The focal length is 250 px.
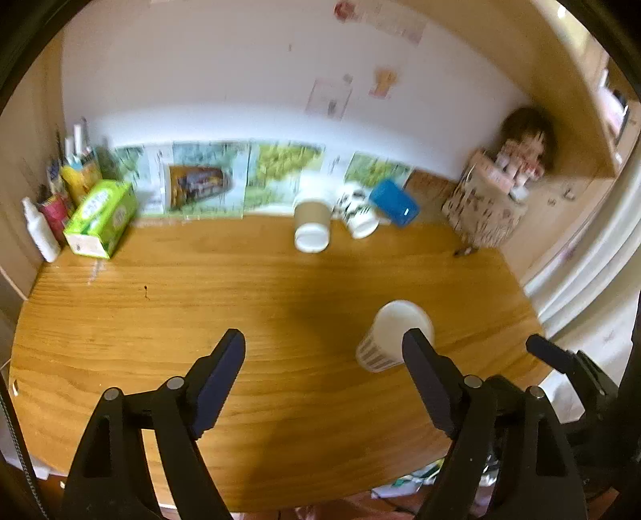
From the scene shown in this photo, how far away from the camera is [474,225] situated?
0.519 metres

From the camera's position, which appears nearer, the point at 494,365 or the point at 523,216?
the point at 494,365

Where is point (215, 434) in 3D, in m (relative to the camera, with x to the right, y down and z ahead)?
(-0.114, 0.180, 0.204)

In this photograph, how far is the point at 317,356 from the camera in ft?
0.971

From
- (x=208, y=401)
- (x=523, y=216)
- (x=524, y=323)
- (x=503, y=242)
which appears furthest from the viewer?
(x=503, y=242)

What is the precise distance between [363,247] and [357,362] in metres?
0.214

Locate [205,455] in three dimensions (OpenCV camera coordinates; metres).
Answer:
(-0.123, 0.201, 0.184)

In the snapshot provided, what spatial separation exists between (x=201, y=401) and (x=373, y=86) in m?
0.489

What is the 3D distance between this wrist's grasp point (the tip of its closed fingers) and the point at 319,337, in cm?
19.1

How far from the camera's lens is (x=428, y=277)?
0.440 metres

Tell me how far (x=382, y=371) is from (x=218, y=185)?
403 millimetres

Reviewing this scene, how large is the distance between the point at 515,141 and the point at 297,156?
0.542 m

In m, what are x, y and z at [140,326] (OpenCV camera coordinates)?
(-0.232, 0.076, 0.249)

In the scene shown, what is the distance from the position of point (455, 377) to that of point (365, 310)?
0.927ft

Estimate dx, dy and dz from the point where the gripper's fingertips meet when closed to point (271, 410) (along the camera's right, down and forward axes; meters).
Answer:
(-0.055, 0.125, 0.109)

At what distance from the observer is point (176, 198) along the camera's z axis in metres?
0.351

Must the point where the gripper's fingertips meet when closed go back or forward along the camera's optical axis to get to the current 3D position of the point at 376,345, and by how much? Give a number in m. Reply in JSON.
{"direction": "forward", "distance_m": 0.115}

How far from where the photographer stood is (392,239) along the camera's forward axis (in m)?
0.481

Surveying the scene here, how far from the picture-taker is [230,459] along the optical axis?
191 millimetres

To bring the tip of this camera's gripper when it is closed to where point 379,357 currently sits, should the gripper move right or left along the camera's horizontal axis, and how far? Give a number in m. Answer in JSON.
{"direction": "right", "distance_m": 0.065}

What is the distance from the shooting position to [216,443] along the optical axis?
19.7 cm

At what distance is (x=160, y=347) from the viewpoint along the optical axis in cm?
24.4

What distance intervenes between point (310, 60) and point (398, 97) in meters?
0.182

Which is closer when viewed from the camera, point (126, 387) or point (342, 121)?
point (126, 387)

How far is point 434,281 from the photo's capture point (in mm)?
439

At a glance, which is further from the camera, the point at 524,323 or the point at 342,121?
the point at 524,323

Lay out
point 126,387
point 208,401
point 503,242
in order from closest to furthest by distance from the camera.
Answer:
point 208,401 < point 126,387 < point 503,242
